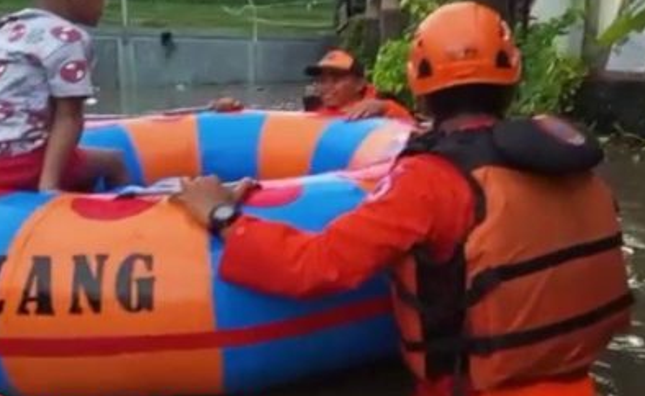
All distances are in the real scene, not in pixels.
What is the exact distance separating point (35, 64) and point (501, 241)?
5.20ft

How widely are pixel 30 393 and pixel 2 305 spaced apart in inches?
11.4

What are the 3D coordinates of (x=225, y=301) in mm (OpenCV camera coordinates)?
(-269, 287, 2347)

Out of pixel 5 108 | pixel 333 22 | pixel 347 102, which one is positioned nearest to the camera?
pixel 5 108

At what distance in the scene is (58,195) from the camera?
2.60 metres

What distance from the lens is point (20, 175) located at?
9.00 ft

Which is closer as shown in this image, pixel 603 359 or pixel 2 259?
pixel 2 259

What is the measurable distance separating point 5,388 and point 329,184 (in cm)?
113

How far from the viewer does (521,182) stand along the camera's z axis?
213cm

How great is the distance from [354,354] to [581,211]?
0.84m

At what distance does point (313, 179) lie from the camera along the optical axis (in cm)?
272

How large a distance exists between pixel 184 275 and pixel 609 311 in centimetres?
118

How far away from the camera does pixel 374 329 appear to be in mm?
2618

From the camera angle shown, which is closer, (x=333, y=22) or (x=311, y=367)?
(x=311, y=367)

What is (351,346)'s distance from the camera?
2.59 metres

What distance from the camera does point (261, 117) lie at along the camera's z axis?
4490 mm

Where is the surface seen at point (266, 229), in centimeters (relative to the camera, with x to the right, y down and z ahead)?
(-14, 8, 217)

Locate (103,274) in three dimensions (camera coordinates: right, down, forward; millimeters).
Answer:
(-604, 210, 2358)

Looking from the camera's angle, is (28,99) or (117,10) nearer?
(28,99)

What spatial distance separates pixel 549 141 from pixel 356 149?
183cm

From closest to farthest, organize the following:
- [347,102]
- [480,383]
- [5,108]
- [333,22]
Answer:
[480,383]
[5,108]
[347,102]
[333,22]

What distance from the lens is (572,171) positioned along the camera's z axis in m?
2.11

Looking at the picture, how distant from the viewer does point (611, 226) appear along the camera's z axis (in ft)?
7.55
